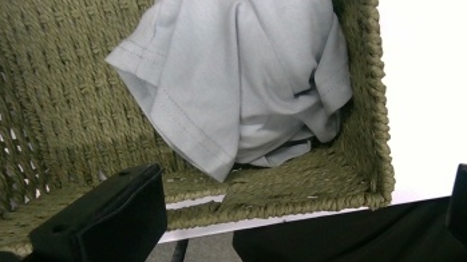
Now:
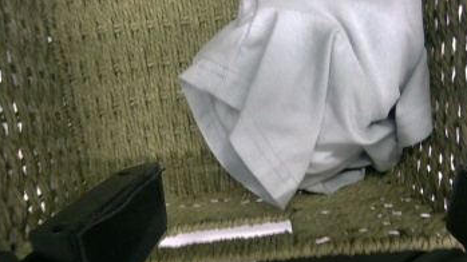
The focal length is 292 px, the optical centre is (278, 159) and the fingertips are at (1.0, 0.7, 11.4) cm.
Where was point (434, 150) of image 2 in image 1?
[355, 116]
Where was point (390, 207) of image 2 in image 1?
[320, 175]
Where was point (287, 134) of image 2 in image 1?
[207, 108]
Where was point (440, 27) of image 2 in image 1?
out of view
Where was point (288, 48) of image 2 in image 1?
[197, 24]
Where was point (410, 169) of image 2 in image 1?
[346, 138]
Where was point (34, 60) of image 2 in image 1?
out of view
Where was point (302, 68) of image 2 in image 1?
[213, 42]
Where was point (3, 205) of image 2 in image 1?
out of view
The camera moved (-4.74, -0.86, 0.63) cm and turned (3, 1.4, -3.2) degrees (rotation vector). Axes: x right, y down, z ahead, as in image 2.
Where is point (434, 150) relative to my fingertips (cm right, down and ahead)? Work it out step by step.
Same point in image 1: (355, 116)
Lens distortion: small
With the camera's turn undone = (355, 116) rotated by (-3, -1.4, 3.2) degrees = (349, 136)
Parallax in x = 349 − 434 = -85 px
Pixels from centre = 349 − 278 = 71 px
Depth = (focal length × move right − pixels from centre × move ahead) / parallax = (292 × (-4.74) − 71 × 0.63) / (-85) = (-1384.08 − 44.73) / (-85) = -1428.81 / (-85) = 16.8 cm
Right of the camera = (x − centre x) × depth / focal length = (434 − 278) × 16.8 / 292 = 9.0 cm
Down from the camera = (y − centre y) × depth / focal length = (150 − 159) × 16.8 / 292 = -0.5 cm
From the fingertips = (right, down, depth) − fingertips = (9.0, -0.5, 16.8) − (1.0, 0.7, 11.4) = (8.0, -1.2, 5.4) cm
Between the fingers? no
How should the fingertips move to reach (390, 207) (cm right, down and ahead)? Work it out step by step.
Same point in image 1: (320, 175)
Lens distortion: small
With the camera's turn undone = (320, 175) rotated by (-3, -1.4, 3.2) degrees = (312, 192)
Parallax in x = 312 − 390 = -78 px
Pixels from centre = 312 − 278 = 34 px
Depth = (focal length × move right − pixels from centre × move ahead) / parallax = (292 × (-4.74) − 34 × 0.63) / (-78) = (-1384.08 − 21.42) / (-78) = -1405.5 / (-78) = 18.0 cm
Right of the camera = (x − centre x) × depth / focal length = (390 − 278) × 18.0 / 292 = 6.9 cm
Down from the camera = (y − centre y) × depth / focal length = (207 − 159) × 18.0 / 292 = 3.0 cm
From the fingertips = (right, down, depth) − fingertips = (6.9, 3.0, 18.0) − (1.0, 0.7, 11.4) = (5.9, 2.3, 6.6) cm
Between the fingers? no
